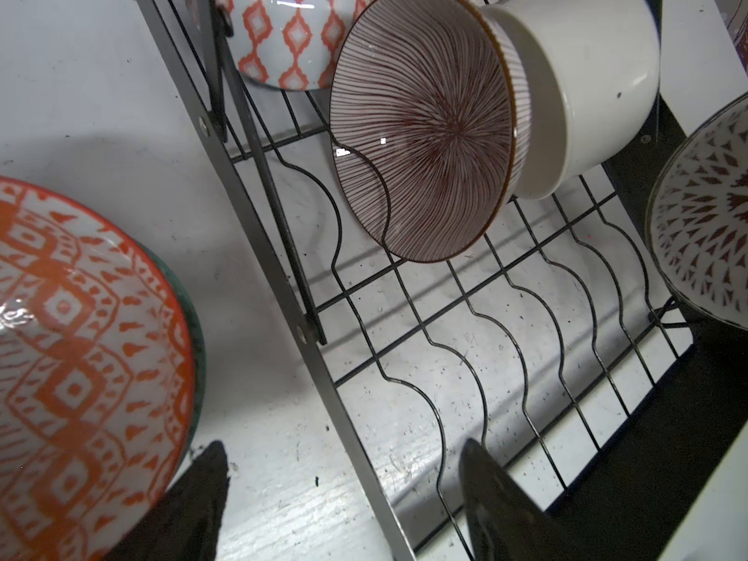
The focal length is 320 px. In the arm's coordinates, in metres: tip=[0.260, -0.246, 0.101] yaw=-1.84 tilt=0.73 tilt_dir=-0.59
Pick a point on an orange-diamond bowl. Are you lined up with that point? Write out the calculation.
Orange-diamond bowl: pixel (288, 39)
Spot straight below the gripper: (295, 406)
Gap right in the image ≈ -0.015 m
Gap up in the image ≈ 0.177 m
Image right, in the arm's axes = (cos(yaw), sin(yaw)) = (cos(-1.84), sin(-1.84)) = (-0.266, -0.964)
Image up, in the arm's axes = (-sin(yaw), cos(yaw)) = (0.964, -0.266)
Move = gap right · image right + gap up · image up = -0.015 · (-0.266, -0.964) + 0.177 · (0.964, -0.266) = (0.175, -0.033) m
New position = tip + move = (0.260, -0.246) + (0.175, -0.033) = (0.435, -0.279) m
Distance to move = √(0.175² + (-0.033)²) = 0.178 m
Lined up (within 0.02 m)? 0.178 ≥ 0.02, so no
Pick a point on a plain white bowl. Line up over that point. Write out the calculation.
Plain white bowl: pixel (589, 73)
Spot straight below the gripper: (295, 406)
Gap right in the image ≈ 0.115 m
Gap up in the image ≈ 0.142 m
Image right, in the arm's axes = (cos(yaw), sin(yaw)) = (cos(-1.84), sin(-1.84)) = (-0.266, -0.964)
Image up, in the arm's axes = (-sin(yaw), cos(yaw)) = (0.964, -0.266)
Move = gap right · image right + gap up · image up = 0.115 · (-0.266, -0.964) + 0.142 · (0.964, -0.266) = (0.106, -0.149) m
New position = tip + move = (0.260, -0.246) + (0.106, -0.149) = (0.366, -0.395) m
Distance to move = √(0.106² + (-0.149)²) = 0.183 m
Lined up already (within 0.02 m)? 0.183 ≥ 0.02, so no
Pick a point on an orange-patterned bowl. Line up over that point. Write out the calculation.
Orange-patterned bowl: pixel (17, 363)
Spot straight below the gripper: (295, 406)
Gap right in the image ≈ -0.112 m
Gap up in the image ≈ 0.025 m
Image right, in the arm's axes = (cos(yaw), sin(yaw)) = (cos(-1.84), sin(-1.84)) = (-0.266, -0.964)
Image up, in the arm's axes = (-sin(yaw), cos(yaw)) = (0.964, -0.266)
Move = gap right · image right + gap up · image up = -0.112 · (-0.266, -0.964) + 0.025 · (0.964, -0.266) = (0.054, 0.101) m
New position = tip + move = (0.260, -0.246) + (0.054, 0.101) = (0.314, -0.145) m
Distance to move = √(0.054² + 0.101²) = 0.115 m
Lined up already (within 0.02 m)? 0.115 ≥ 0.02, so no
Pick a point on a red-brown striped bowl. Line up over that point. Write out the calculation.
Red-brown striped bowl: pixel (424, 136)
Spot straight below the gripper: (295, 406)
Gap right in the image ≈ 0.068 m
Gap up in the image ≈ 0.145 m
Image right, in the arm's axes = (cos(yaw), sin(yaw)) = (cos(-1.84), sin(-1.84)) = (-0.266, -0.964)
Image up, in the arm's axes = (-sin(yaw), cos(yaw)) = (0.964, -0.266)
Move = gap right · image right + gap up · image up = 0.068 · (-0.266, -0.964) + 0.145 · (0.964, -0.266) = (0.122, -0.104) m
New position = tip + move = (0.260, -0.246) + (0.122, -0.104) = (0.382, -0.350) m
Distance to move = √(0.122² + (-0.104)²) = 0.160 m
Lined up already (within 0.02 m)? 0.160 ≥ 0.02, so no
